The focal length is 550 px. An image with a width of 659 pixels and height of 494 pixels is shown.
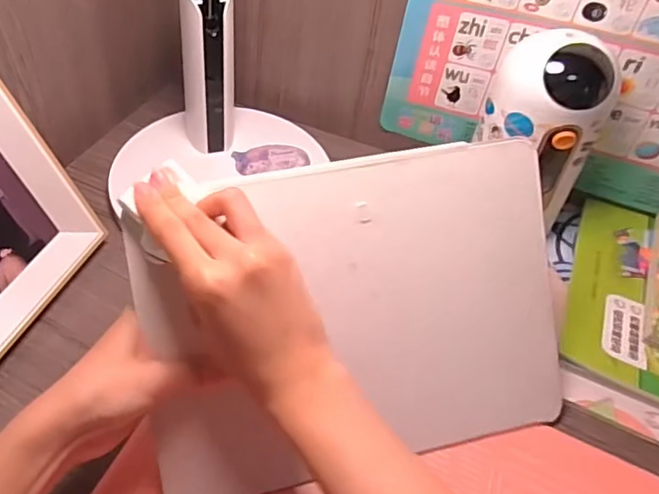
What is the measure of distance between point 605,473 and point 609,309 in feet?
0.428

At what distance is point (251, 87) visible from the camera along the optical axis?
0.612 meters

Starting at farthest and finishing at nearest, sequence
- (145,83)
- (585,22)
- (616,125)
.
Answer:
(145,83) > (616,125) > (585,22)

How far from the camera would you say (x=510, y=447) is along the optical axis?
15.99 inches

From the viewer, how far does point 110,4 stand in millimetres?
502

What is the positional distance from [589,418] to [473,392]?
85 millimetres

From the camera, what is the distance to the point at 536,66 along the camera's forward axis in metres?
0.424

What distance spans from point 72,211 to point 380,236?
0.267m

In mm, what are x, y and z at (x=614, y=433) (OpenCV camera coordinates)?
(179, 116, 431)

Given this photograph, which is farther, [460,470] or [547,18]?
[547,18]

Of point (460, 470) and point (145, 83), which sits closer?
point (460, 470)

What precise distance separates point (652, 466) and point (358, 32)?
39.6cm

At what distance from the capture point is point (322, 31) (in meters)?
0.539

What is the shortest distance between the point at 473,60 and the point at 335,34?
0.427 feet

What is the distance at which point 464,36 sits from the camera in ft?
1.621

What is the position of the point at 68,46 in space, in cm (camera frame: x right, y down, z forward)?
(-24.8, -19.1, 47.2)

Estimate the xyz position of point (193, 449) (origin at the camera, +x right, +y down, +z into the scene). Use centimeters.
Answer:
(-8.4, 11.8, 34.1)

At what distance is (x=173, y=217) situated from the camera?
28.1 cm

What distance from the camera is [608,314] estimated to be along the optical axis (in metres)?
0.482

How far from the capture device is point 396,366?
380 mm

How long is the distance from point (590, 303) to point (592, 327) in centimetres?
2.4

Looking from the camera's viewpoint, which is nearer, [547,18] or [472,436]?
[472,436]

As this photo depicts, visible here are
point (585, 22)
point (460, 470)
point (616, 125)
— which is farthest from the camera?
point (616, 125)
